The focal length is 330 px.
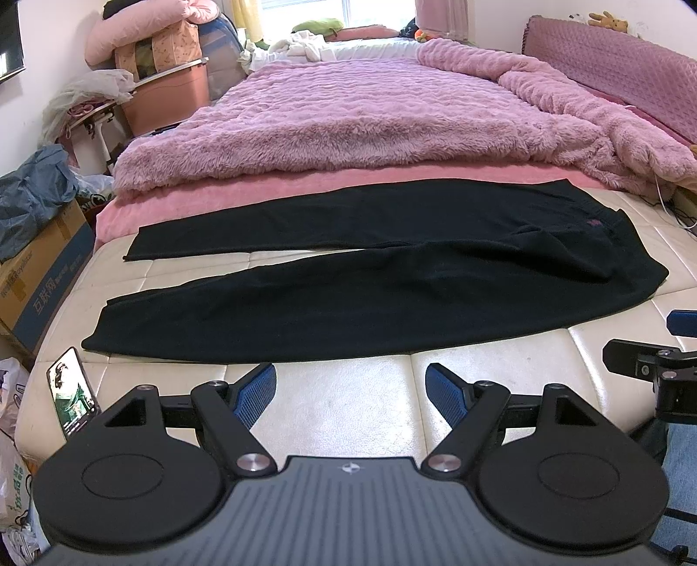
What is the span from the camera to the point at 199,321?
0.37 metres

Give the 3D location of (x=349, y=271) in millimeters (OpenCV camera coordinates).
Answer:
(-1, -22, 390)

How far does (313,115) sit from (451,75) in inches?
45.02

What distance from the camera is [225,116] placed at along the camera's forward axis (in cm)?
87.6

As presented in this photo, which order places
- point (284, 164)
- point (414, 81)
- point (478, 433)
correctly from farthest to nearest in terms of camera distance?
point (414, 81), point (284, 164), point (478, 433)

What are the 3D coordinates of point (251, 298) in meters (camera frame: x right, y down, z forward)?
(-0.120, 0.011, 0.383)

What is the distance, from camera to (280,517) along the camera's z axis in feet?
0.14

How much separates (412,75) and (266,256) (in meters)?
1.33

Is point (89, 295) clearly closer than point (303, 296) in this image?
No

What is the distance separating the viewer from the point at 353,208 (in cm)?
50.7

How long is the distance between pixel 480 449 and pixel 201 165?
666 millimetres

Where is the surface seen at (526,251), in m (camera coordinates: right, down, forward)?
(0.225, -0.049, 0.367)

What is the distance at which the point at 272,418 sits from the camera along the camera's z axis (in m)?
0.28

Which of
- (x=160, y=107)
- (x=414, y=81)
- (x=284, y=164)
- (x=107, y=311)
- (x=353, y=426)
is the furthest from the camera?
(x=160, y=107)

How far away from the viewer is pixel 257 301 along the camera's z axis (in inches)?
14.95

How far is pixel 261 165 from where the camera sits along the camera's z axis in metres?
0.58

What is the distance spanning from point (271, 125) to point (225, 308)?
40.5cm

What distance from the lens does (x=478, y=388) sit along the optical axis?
95 mm

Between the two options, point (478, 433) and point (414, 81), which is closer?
point (478, 433)

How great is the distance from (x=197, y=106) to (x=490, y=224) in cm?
187.8

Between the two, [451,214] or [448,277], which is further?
[451,214]

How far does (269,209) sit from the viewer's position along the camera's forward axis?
0.54 meters

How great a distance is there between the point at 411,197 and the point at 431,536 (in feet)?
1.73
